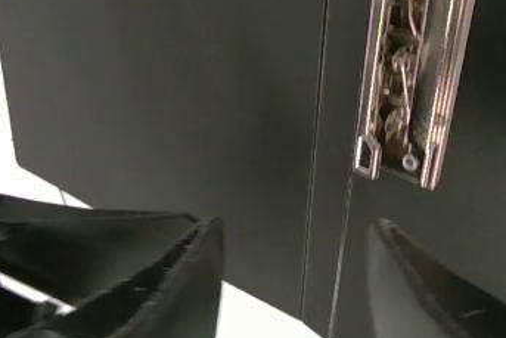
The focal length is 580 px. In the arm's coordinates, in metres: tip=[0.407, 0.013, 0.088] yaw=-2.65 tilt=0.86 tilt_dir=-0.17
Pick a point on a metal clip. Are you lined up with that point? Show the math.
Metal clip: pixel (424, 24)
Spot straight below the gripper: (435, 150)
Offset right in the image ≈ -0.007 m
Offset up in the image ≈ 0.041 m
Image right, in the arm's axes = (cos(yaw), sin(yaw)) = (cos(-2.65), sin(-2.65)) = (-0.882, -0.472)
Image up, in the arm's axes = (-sin(yaw), cos(yaw)) = (0.472, -0.882)
Move = offset right × image right + offset up × image up = -0.007 × (-0.882, -0.472) + 0.041 × (0.472, -0.882) = (0.026, -0.033) m
Goal = tip + move = (0.407, 0.013) + (0.026, -0.033) = (0.433, -0.020) m
Distance to move = √(0.026² + (-0.033)²) = 0.042 m
Lined up (within 0.02 m)? 0.042 ≥ 0.02, so no
